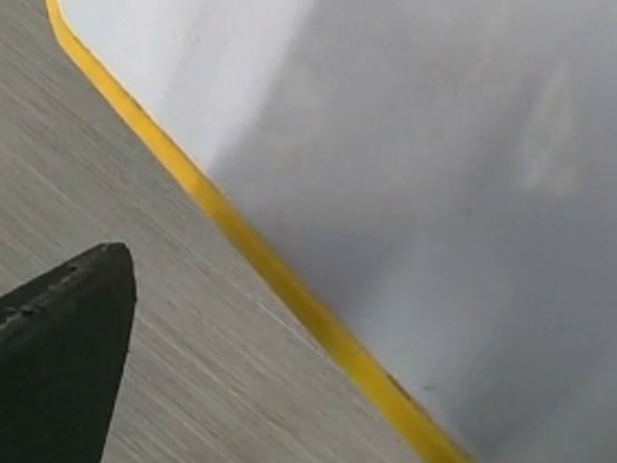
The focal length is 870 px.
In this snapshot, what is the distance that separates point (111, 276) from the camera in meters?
0.14

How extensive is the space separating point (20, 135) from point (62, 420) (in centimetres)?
19.4

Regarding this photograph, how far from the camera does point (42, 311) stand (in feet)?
0.38

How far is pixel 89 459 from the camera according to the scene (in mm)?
133

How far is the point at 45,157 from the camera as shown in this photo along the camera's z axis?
0.977ft

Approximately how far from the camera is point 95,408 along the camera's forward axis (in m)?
0.13

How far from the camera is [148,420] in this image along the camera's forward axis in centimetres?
33.8

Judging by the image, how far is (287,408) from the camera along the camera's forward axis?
1.015 ft

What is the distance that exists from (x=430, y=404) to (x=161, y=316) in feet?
0.67

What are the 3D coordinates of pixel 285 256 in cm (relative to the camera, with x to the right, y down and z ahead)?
(-0.4, 0.4, 14.3)

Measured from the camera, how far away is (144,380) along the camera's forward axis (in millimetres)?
330

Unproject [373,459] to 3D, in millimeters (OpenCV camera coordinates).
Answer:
(23, 79, 306)

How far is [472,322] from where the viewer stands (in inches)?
4.32

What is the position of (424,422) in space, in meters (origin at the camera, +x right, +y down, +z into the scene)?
(0.016, 0.026, 0.119)

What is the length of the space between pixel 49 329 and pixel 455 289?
5.3cm
